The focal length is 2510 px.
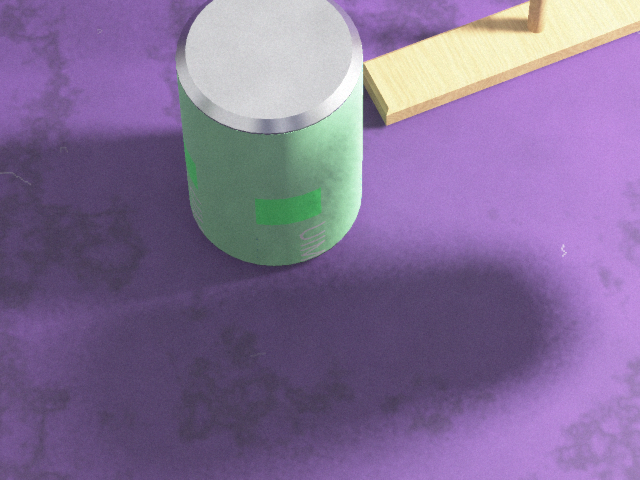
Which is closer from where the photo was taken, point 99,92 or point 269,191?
point 269,191

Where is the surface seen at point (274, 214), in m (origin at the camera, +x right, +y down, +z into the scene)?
(-0.019, -0.010, 1.024)

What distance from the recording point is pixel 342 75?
38.66 inches

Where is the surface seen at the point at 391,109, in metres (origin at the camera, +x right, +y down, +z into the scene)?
(0.031, -0.057, 1.093)

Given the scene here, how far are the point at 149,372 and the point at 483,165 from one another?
17.4 cm

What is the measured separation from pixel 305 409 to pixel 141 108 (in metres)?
0.166

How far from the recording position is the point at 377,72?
110.2 centimetres

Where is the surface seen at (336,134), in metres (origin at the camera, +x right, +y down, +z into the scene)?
(0.007, -0.042, 0.994)

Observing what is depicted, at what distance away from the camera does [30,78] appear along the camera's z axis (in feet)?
3.664

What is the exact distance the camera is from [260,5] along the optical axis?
1000mm

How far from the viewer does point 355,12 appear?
3.719 ft

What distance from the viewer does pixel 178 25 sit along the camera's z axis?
3.710 feet

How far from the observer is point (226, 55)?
988 millimetres

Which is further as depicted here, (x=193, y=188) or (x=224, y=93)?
(x=193, y=188)

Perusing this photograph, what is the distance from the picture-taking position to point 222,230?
1.049 meters

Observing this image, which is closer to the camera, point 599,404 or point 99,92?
point 599,404

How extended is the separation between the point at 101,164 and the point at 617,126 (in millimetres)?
226

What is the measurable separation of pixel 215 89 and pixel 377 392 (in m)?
0.148

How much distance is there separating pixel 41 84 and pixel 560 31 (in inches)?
9.11

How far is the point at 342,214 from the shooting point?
1.050m

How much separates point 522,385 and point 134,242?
17.7 cm
